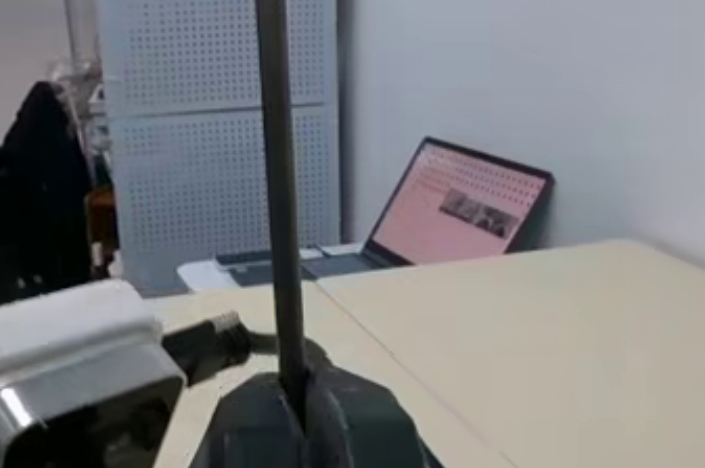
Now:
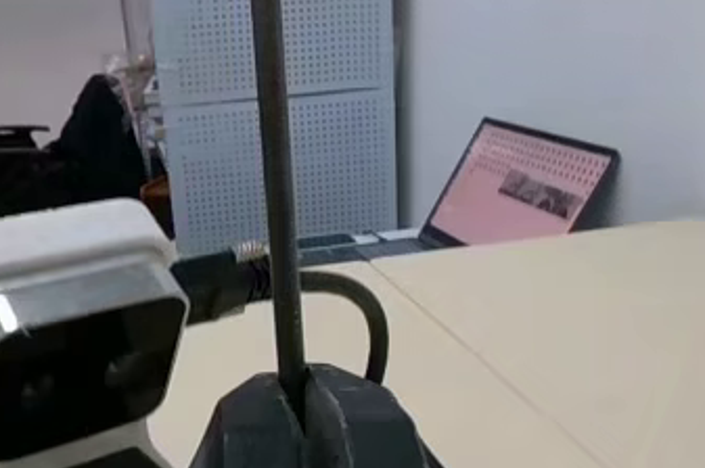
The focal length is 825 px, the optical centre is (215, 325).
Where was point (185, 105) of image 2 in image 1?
[131, 116]
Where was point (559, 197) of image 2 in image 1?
[497, 217]
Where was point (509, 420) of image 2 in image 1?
[451, 444]
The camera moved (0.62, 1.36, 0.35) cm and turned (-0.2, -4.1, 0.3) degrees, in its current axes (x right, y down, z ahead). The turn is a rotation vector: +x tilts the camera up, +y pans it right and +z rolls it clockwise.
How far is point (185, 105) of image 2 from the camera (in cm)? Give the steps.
In image 1: (131, 116)
Lens distortion: small
Without the rotation = (131, 116) rotated by (0.2, 4.1, -0.3) degrees = (189, 114)
Shift in y = 114 − 105 = 9 px, too small to triangulate
Depth ≈ 123.0 cm
